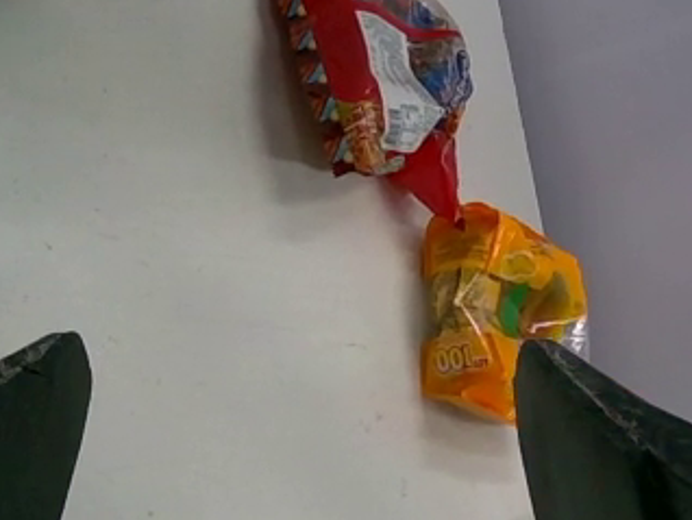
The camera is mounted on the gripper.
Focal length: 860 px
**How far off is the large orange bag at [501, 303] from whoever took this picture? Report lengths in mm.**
647mm

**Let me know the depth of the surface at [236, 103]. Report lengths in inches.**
21.4in

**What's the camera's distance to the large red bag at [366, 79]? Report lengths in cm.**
53.9cm

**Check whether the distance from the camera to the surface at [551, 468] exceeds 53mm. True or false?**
true

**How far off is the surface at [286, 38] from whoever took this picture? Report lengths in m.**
0.602m

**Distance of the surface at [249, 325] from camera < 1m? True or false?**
true

